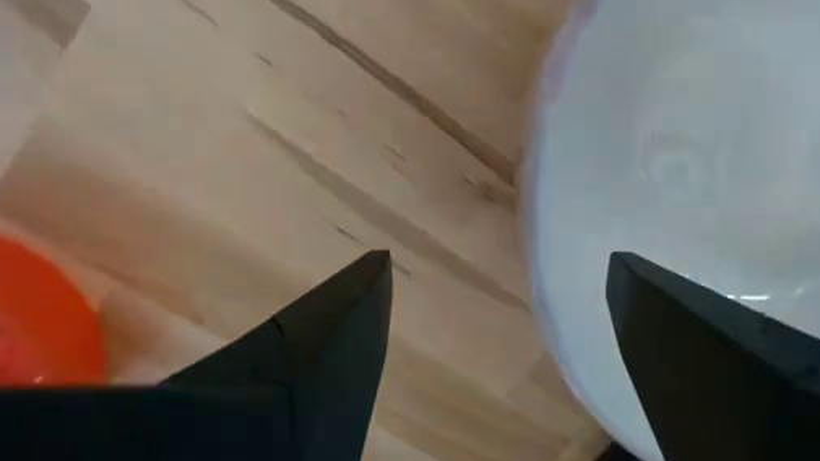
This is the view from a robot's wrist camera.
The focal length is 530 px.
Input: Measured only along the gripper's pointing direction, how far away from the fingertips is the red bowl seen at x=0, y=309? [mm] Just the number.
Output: 68
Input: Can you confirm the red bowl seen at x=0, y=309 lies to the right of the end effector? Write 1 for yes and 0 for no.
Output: 0
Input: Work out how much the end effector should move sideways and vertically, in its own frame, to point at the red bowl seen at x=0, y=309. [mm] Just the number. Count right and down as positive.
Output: (-175, 54)
